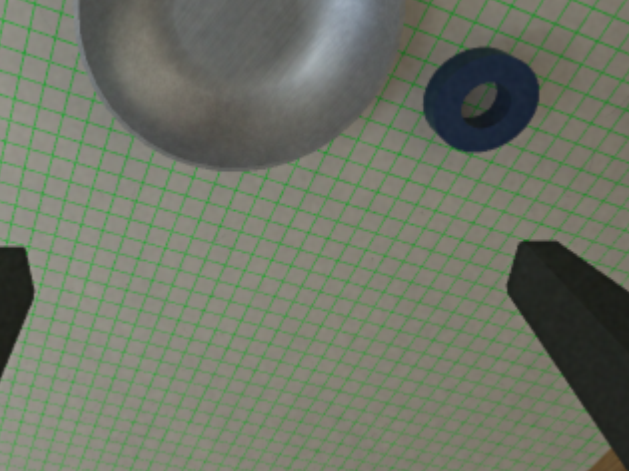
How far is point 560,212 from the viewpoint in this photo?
458 mm

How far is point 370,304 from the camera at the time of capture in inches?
18.86

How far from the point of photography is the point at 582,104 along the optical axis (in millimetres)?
407

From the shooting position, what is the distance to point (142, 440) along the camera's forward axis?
0.529 meters

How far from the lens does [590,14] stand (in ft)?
1.214

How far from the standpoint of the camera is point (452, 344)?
20.54 inches

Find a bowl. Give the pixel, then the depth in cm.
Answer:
(238, 2), 31.3 cm
